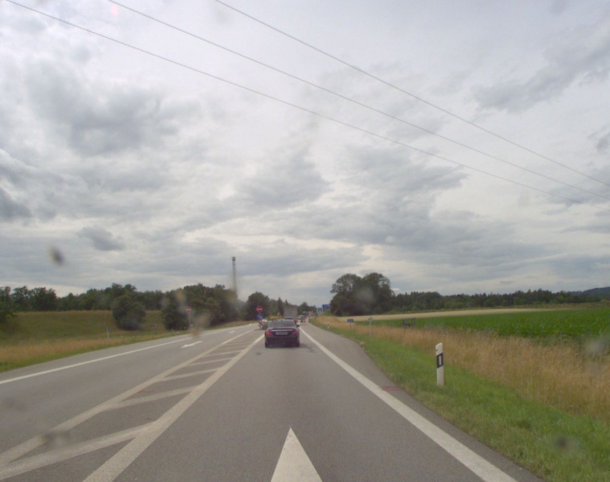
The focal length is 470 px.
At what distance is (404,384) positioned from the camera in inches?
403

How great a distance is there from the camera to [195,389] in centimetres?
971

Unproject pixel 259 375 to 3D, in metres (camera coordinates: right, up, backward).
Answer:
(-1.25, -3.53, -12.28)

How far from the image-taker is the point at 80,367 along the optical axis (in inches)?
583

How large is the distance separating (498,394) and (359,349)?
12.5 m

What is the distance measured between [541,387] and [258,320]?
5185cm

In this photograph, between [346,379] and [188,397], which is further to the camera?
[346,379]

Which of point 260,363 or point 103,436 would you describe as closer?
point 103,436

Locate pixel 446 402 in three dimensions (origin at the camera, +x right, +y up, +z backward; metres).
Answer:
(2.28, -2.60, -7.60)

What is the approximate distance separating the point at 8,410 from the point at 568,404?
994 cm

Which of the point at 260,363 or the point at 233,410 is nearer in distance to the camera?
the point at 233,410

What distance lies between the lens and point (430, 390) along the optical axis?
8.82 m

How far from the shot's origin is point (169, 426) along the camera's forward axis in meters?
6.18

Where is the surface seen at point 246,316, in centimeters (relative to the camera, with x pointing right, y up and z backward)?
(-771, -968, -6039)

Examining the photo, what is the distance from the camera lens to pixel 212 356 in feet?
61.1

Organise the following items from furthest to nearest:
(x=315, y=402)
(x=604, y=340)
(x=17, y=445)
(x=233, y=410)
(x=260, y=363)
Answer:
(x=604, y=340) > (x=260, y=363) > (x=315, y=402) > (x=233, y=410) > (x=17, y=445)

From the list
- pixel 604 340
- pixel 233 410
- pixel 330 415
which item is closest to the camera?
pixel 330 415

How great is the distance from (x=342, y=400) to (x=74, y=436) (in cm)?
456

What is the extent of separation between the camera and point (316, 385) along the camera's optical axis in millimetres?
10243

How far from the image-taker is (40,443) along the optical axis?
529 centimetres

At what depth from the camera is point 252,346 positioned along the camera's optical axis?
24.8m

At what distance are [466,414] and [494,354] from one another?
9976 millimetres

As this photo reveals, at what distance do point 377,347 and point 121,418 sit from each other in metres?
15.5
